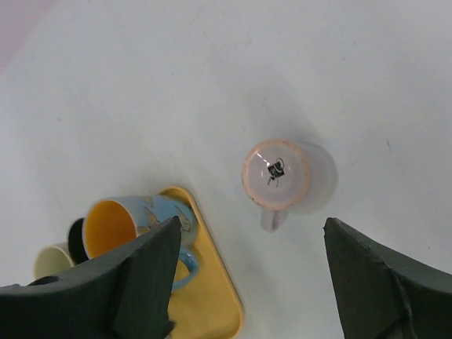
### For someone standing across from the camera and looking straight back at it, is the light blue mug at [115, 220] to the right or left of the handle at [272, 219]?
right

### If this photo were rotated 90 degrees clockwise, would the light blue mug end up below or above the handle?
above

